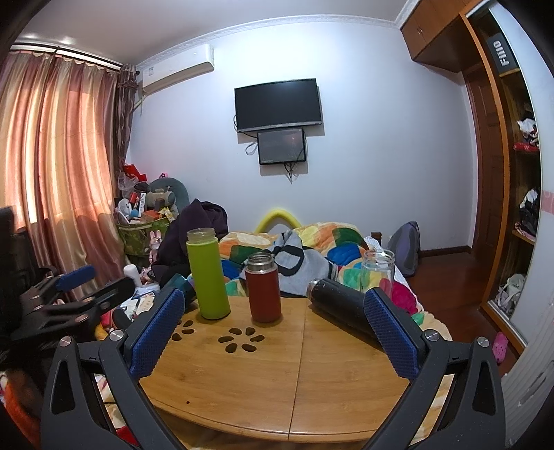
(1) Would a 3 centimeters gap between the fingers be too small for the shorter red cup at pixel x=263, y=288?
Solution: yes
(2) Toward the dark teal cup at pixel x=180, y=282: must the black flask at pixel x=341, y=305 shift left or right in the frame?
Solution: left
(3) Getting the tall green cup at pixel x=208, y=275 to the black flask at pixel x=341, y=305 means moving it which way on screen, right or left?
Solution: right
(4) What displacement of the black flask at pixel x=341, y=305, in camera-frame left/right, up/down and forward/back, would make it coincide with the shorter red cup at pixel x=263, y=288? (Unit: cm)
Solution: 13.6 left, 2.8 up, 2.3 forward
